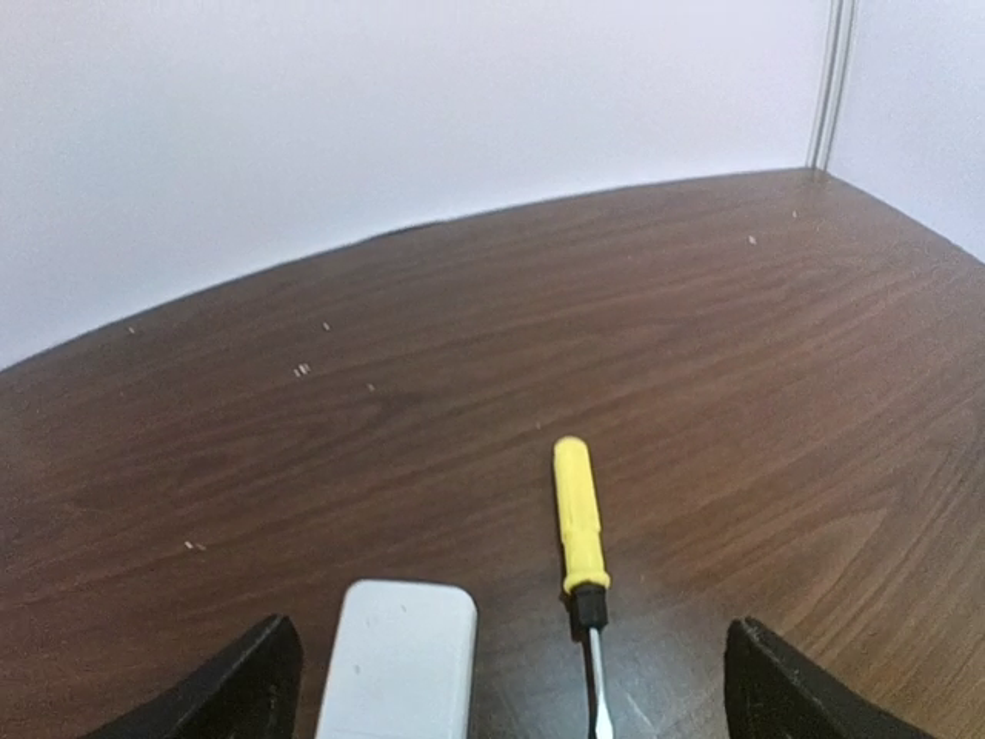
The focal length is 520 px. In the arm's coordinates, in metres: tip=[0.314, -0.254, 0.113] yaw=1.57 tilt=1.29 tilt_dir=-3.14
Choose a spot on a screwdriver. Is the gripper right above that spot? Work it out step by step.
Screwdriver: at (580, 527)
Going straight down, the gripper lands: below the image
Offset right in the image ≈ 0.028 m
Offset up in the image ≈ 0.088 m
Image right, in the arm's axes = (cos(yaw), sin(yaw)) = (cos(1.57), sin(1.57)) = (0.001, 1.000)
Image up, in the arm's axes = (-sin(yaw), cos(yaw)) = (-1.000, 0.001)
Move = offset right × image right + offset up × image up = 0.028 × (0.001, 1.000) + 0.088 × (-1.000, 0.001) = (-0.088, 0.028) m
Goal = tip + move = (0.314, -0.254) + (-0.088, 0.028) = (0.226, -0.226) m
Length of the move = √((-0.088)² + 0.028²) = 0.092 m
Lined up (within 0.02 m)? 0.092 ≥ 0.02, so no
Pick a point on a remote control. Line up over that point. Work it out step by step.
Remote control: at (397, 665)
Going straight down, the gripper lands: below the image
Offset right in the image ≈ -0.044 m
Offset up in the image ≈ 0.025 m
Image right, in the arm's axes = (cos(yaw), sin(yaw)) = (cos(1.57), sin(1.57)) = (0.001, 1.000)
Image up, in the arm's axes = (-sin(yaw), cos(yaw)) = (-1.000, 0.001)
Move = offset right × image right + offset up × image up = -0.044 × (0.001, 1.000) + 0.025 × (-1.000, 0.001) = (-0.025, -0.044) m
Goal = tip + move = (0.314, -0.254) + (-0.025, -0.044) = (0.289, -0.298) m
Length of the move = √((-0.025)² + (-0.044)²) = 0.051 m
Lined up before the move (within 0.02 m)? 0.051 ≥ 0.02, so no
